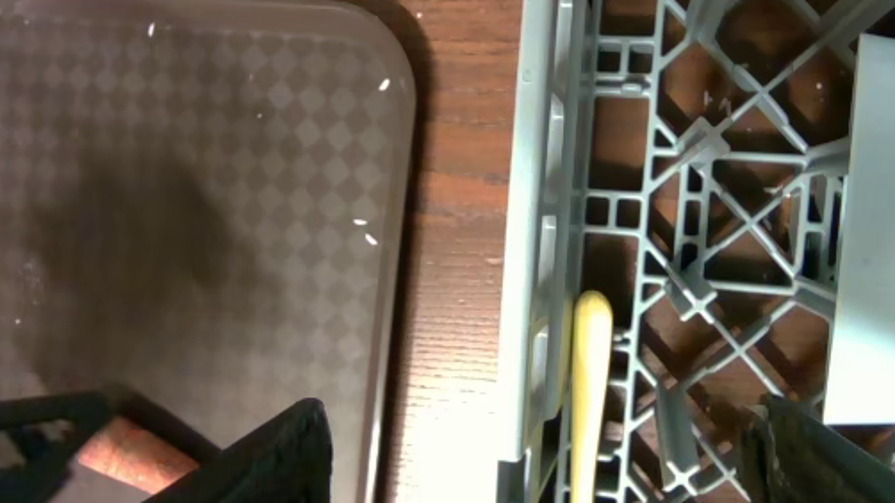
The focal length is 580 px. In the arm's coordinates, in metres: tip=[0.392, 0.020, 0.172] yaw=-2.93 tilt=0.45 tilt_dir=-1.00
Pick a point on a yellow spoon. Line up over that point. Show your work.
Yellow spoon: at (592, 307)
Going straight down, the gripper lands at: (592, 316)
Error right in the picture ≈ 0.000 m
Error up in the picture ≈ 0.003 m
Picture right, in the arm's axes = (cos(yaw), sin(yaw)) = (cos(-2.93), sin(-2.93)) = (-0.978, -0.210)
Picture up, in the arm's axes = (-sin(yaw), cos(yaw)) = (0.210, -0.978)
Move = error right × picture right + error up × picture up = 0.000 × (-0.978, -0.210) + 0.003 × (0.210, -0.978) = (0.001, -0.003) m
Goal = tip + move = (0.392, 0.020) + (0.001, -0.003) = (0.393, 0.017) m
Distance to move = √(0.001² + (-0.003)²) = 0.003 m
Lined up to begin with (within 0.02 m)? 0.003 < 0.02, so yes
